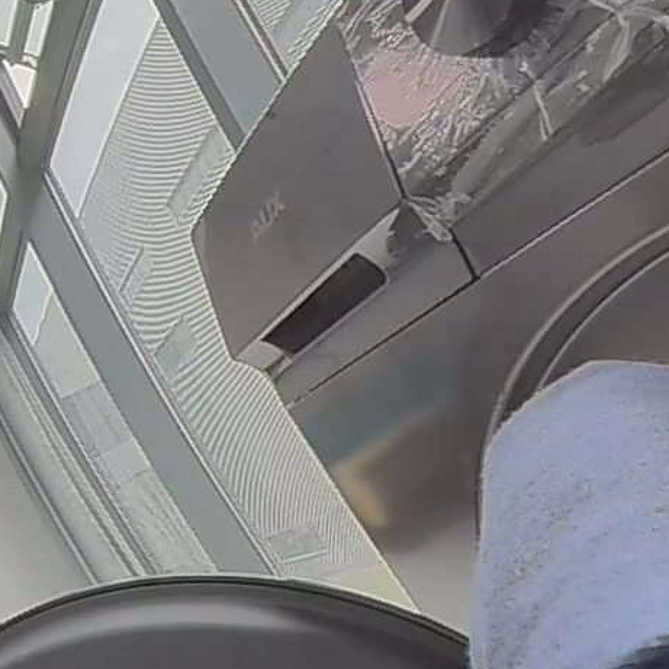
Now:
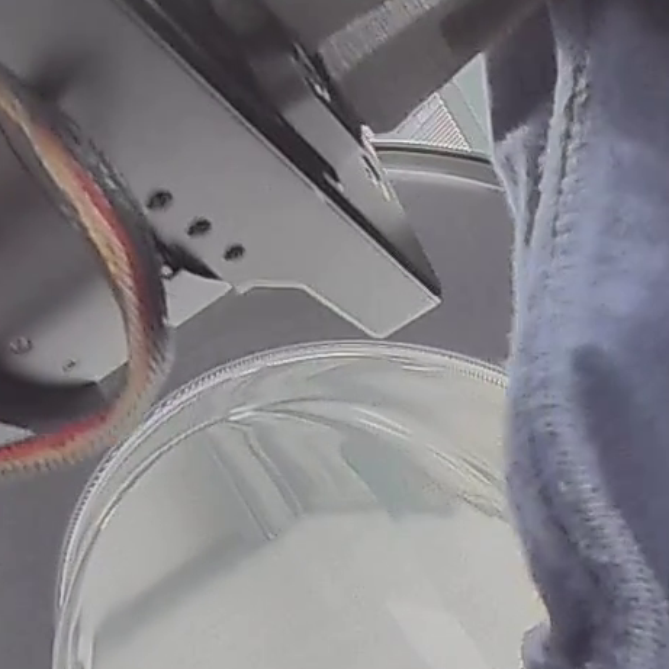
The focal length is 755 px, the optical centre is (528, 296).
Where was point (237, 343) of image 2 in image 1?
out of view
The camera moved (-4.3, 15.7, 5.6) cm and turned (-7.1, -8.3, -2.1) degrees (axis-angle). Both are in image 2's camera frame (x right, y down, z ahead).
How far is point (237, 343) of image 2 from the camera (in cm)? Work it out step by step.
Match in image 1: out of view, so can't triangulate
Depth ≈ 29.8 cm
